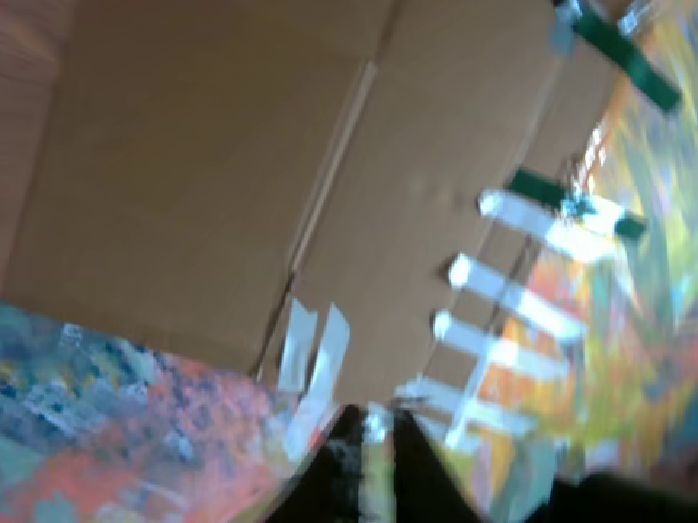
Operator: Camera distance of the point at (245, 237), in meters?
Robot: about 0.84 m
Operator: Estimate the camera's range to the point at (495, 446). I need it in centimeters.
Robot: about 101 cm
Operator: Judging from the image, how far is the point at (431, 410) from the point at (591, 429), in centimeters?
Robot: about 38 cm
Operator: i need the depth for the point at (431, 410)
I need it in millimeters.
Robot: about 976 mm
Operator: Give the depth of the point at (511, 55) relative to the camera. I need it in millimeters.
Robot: about 800 mm
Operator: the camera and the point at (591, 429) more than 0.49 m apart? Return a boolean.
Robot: true
